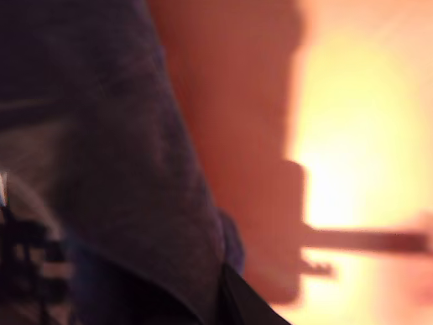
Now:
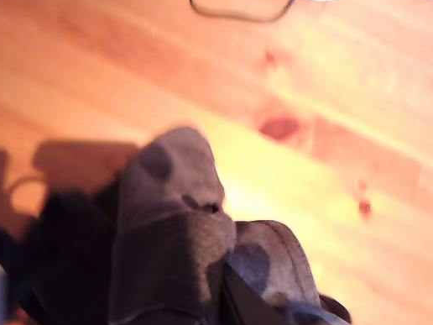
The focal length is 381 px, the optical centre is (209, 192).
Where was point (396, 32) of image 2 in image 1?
out of view
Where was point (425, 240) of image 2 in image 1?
out of view
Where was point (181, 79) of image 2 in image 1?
out of view
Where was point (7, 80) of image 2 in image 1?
out of view
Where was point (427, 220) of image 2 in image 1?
out of view
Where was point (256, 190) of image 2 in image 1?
out of view
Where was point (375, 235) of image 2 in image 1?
out of view
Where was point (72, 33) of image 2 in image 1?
out of view
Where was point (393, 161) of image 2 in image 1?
out of view
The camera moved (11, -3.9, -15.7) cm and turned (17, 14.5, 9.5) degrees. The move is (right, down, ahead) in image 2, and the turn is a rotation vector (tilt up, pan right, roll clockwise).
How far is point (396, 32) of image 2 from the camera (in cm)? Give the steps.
In image 1: out of view, so can't triangulate
Estimated depth: about 41.0 cm
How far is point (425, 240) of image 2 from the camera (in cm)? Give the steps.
In image 1: out of view, so can't triangulate
Estimated depth: about 37.1 cm
